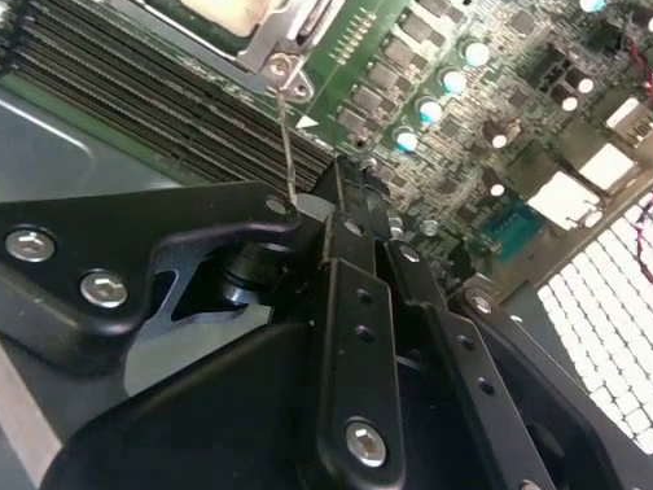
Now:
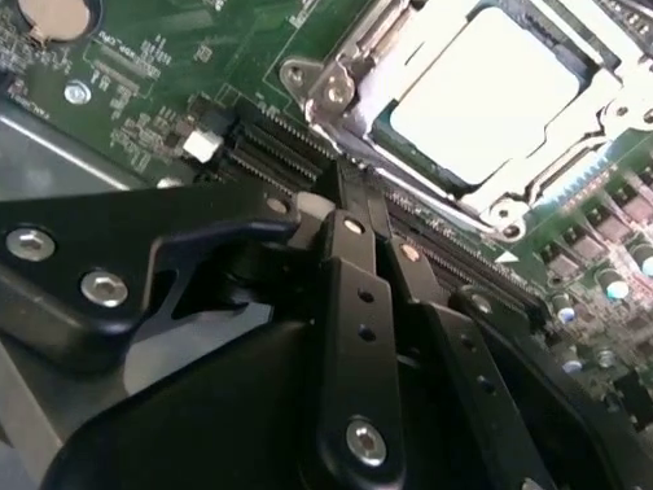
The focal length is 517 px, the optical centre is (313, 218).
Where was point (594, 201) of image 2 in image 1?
[367, 54]
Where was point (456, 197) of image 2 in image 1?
[234, 56]
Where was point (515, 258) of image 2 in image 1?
[314, 122]
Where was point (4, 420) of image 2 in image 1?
on the gripper
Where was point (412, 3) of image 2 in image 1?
out of view
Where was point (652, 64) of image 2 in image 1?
out of view
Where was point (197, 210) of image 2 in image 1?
on the gripper
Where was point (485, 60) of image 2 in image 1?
out of view
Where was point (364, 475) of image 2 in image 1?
on the gripper
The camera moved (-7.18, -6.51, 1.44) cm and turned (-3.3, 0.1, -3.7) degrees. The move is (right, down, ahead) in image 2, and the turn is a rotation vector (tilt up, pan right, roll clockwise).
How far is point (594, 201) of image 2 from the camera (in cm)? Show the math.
Same point in image 1: (367, 54)
Lens distortion: small
Corrected for the turn = (367, 54) rotated by (3.3, -0.1, 3.7) degrees = (379, 25)
Disparity in x = 379 − 594 = -215 px
Pixels from centre = 379 − 313 = 66 px
Depth = (focal length × move right − pixels from centre × move ahead) ÷ disparity = (517 × (-7.18) − 66 × 1.44) ÷ (-215) = (-3712.06 − 95.04) ÷ (-215) = -3807.1 ÷ (-215) = 17.7 cm
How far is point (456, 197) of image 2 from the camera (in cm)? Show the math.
Same point in image 1: (234, 56)
Lens distortion: small
Corrected for the turn = (234, 56) rotated by (3.3, -0.1, 3.7) degrees = (243, 18)
Disparity in x = 243 − 456 = -213 px
Pixels from centre = 243 − 313 = -70 px
Depth = (focal length × move right − pixels from centre × move ahead) ÷ disparity = (517 × (-7.18) − (-70) × 1.44) ÷ (-213) = (-3712.06 − (-100.8)) ÷ (-213) = -3611.26 ÷ (-213) = 17.0 cm
